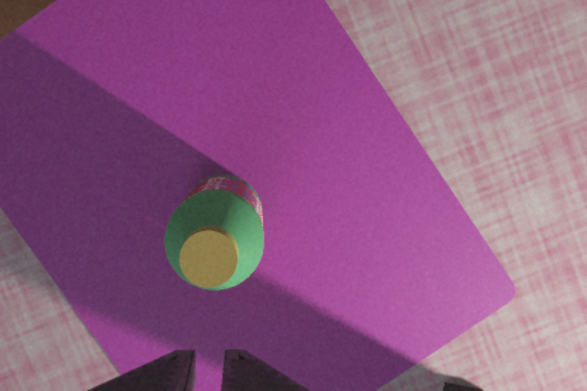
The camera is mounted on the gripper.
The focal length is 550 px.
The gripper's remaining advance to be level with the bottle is 148 millimetres.
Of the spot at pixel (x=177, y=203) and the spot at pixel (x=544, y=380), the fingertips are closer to the spot at pixel (x=177, y=203).
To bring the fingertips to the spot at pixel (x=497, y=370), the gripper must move 199 millimetres to the right, 141 millimetres down and 275 millimetres forward.
